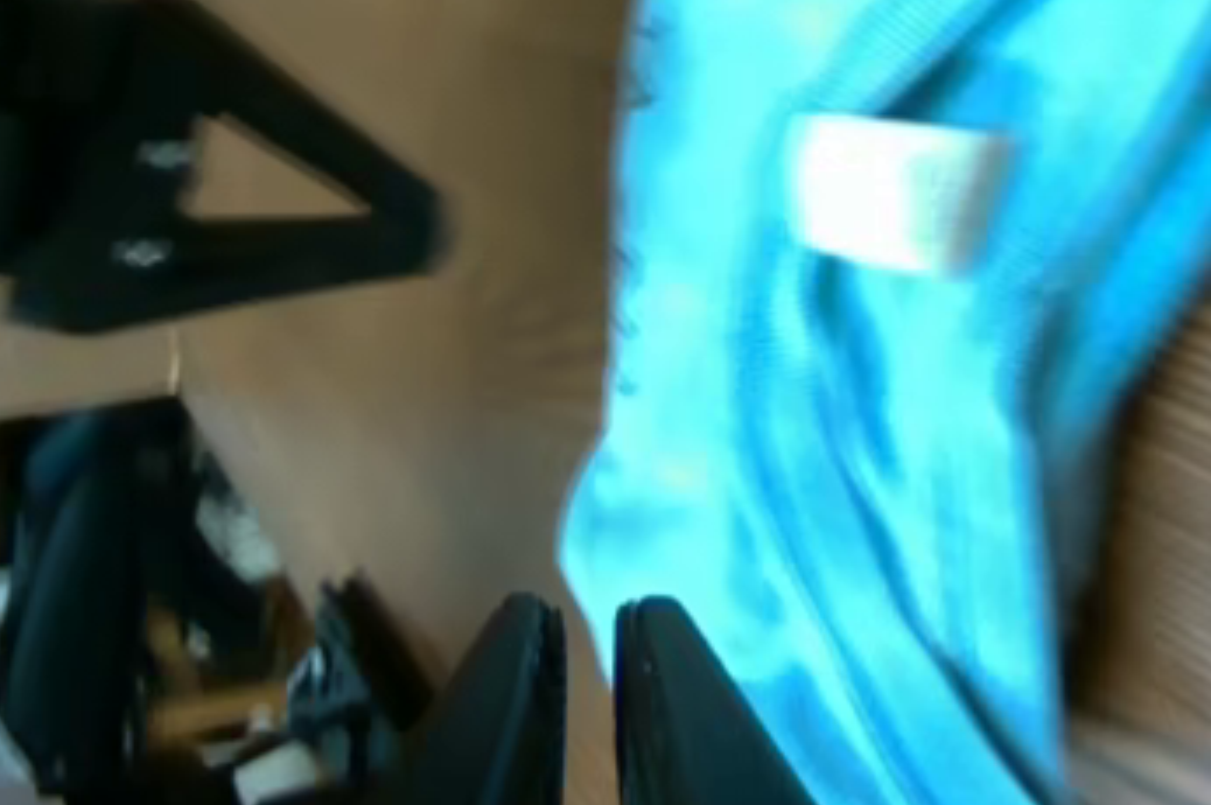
To keep the small white tag near (894,183) in view, which half of the photo should you cover, the right or left? Answer: left
Turning the photo upside down by spinning it 180 degrees, on which side would the small white tag near (894,183) appear, left or right? Answer: left
